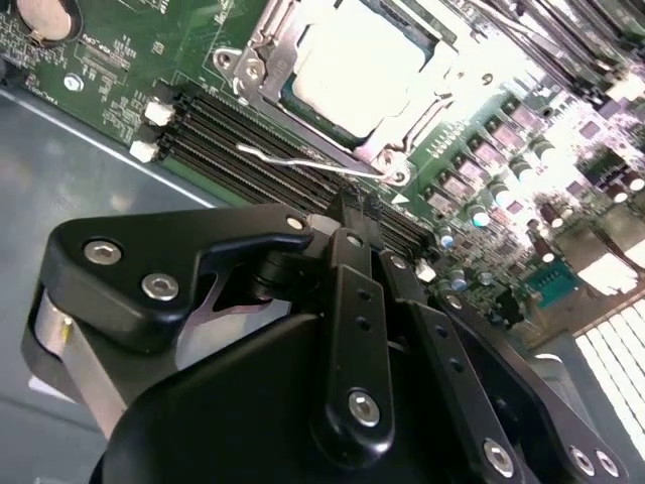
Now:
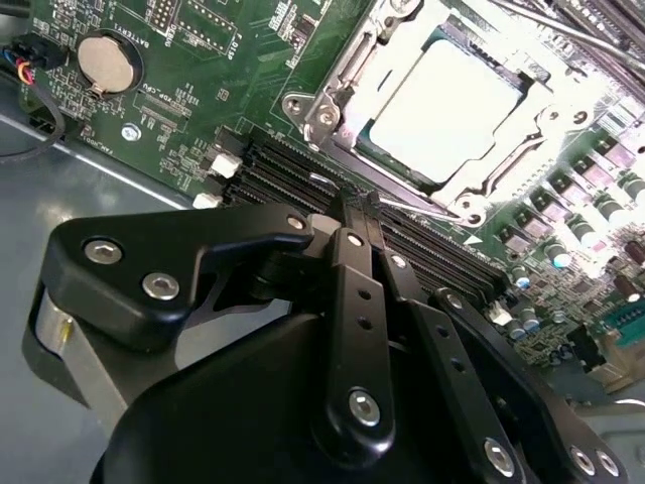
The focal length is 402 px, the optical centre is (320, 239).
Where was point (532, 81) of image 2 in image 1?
[438, 40]
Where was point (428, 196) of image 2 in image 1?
[352, 151]
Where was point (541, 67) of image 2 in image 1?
[448, 28]
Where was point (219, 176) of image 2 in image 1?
[154, 125]
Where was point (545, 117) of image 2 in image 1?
[453, 76]
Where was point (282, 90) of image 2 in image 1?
[213, 44]
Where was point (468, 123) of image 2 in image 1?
[382, 80]
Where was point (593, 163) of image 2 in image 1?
[501, 124]
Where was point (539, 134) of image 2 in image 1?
[450, 93]
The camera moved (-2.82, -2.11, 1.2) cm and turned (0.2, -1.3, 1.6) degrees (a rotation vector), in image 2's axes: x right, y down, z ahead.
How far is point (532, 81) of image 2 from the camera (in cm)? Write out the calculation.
Match in image 1: (438, 40)
Lens distortion: small
Without the rotation = (438, 40) rotated by (-0.2, 1.3, -1.6) degrees = (442, 37)
Parallax in x = 442 - 532 = -90 px
Pixels from centre = 442 - 320 = 122 px
Depth = (focal length * move right - pixels from centre * move ahead) / parallax = (402 * (-2.82) - 122 * 1.2) / (-90) = (-1133.64 - 146.4) / (-90) = -1280.04 / (-90) = 14.2 cm
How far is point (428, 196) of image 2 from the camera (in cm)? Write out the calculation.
Match in image 1: (352, 151)
Lens distortion: small
Without the rotation = (352, 151) rotated by (-0.2, 1.3, -1.6) degrees = (359, 151)
Parallax in x = 359 - 428 = -69 px
Pixels from centre = 359 - 320 = 39 px
Depth = (focal length * move right - pixels from centre * move ahead) / parallax = (402 * (-2.82) - 39 * 1.2) / (-69) = (-1133.64 - 46.8) / (-69) = -1180.44 / (-69) = 17.1 cm
